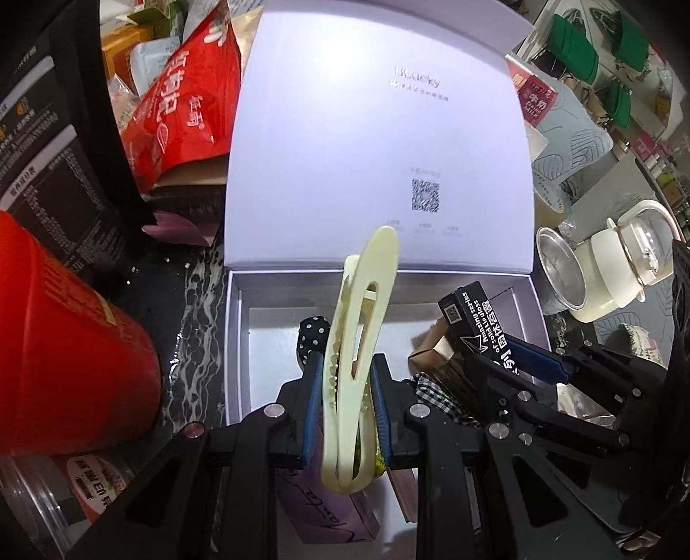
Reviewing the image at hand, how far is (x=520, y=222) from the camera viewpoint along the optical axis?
16.5 cm

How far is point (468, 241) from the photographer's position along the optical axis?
0.16 meters

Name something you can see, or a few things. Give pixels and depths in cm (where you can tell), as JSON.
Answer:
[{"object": "red canister", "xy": [65, 349]}, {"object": "cream hair clip", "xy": [358, 345]}, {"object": "gold packet", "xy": [436, 358], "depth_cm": 16.0}, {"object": "open lilac box", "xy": [235, 345], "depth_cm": 13.1}, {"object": "purple packet", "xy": [319, 508], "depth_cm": 11.2}]

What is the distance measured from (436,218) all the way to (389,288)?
65mm

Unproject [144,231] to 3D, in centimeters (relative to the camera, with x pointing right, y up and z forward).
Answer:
(-14.7, 4.5, 15.2)

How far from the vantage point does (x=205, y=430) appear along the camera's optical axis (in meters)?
0.06

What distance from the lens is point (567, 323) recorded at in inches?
9.80

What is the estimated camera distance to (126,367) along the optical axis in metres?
0.10

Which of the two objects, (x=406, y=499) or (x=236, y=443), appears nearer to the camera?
(x=236, y=443)

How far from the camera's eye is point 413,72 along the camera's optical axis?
12.8 centimetres

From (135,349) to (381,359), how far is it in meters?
0.14

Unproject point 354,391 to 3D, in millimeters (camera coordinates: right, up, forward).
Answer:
(5, -41, 103)

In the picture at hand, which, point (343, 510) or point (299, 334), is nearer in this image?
point (343, 510)

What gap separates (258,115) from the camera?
0.378 feet

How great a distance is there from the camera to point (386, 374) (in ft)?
0.34

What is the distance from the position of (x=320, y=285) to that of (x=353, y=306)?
0.05 meters

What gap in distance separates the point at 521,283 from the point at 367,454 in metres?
0.18

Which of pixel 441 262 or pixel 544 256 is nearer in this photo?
pixel 441 262
